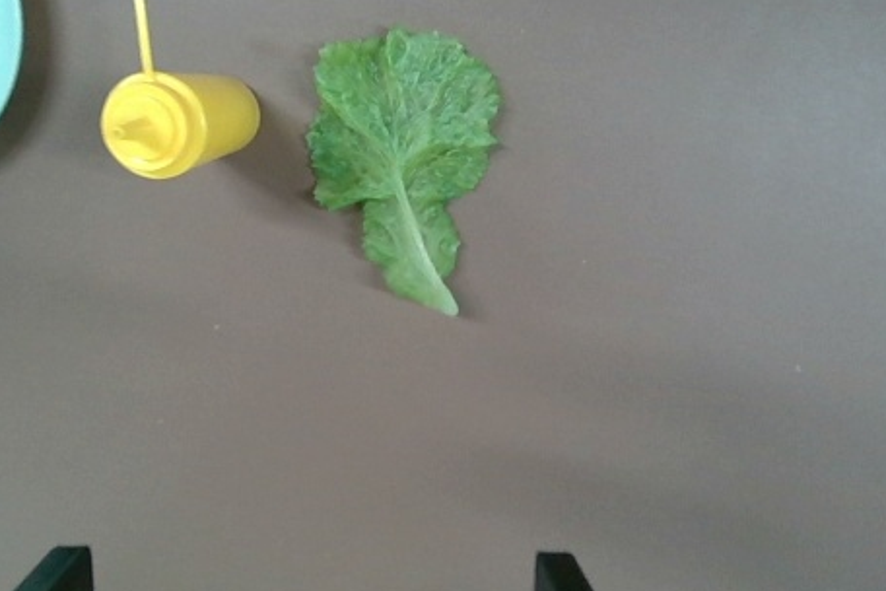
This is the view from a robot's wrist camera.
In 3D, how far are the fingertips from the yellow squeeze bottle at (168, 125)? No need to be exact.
Looks like 22 centimeters.

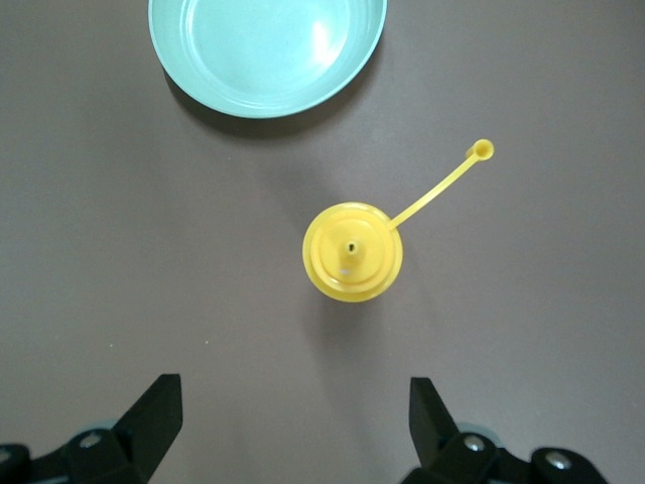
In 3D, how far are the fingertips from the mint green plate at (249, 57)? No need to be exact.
Looks like 29 centimeters.

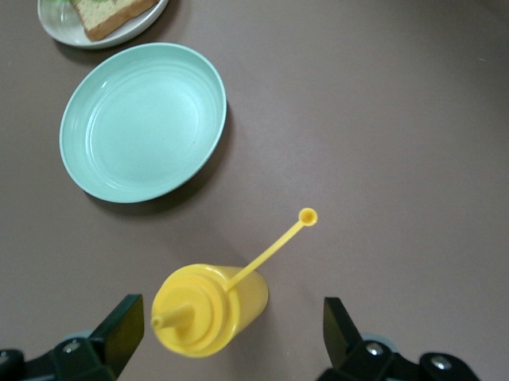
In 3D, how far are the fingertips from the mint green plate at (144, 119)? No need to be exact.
Looks like 28 centimeters.

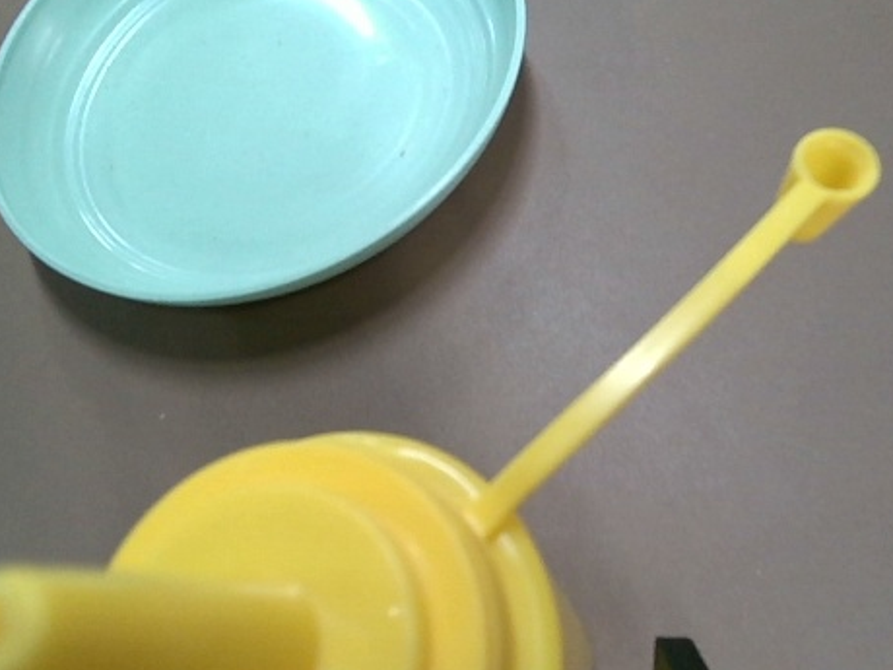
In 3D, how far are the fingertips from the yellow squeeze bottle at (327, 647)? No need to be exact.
Looks like 10 centimeters.

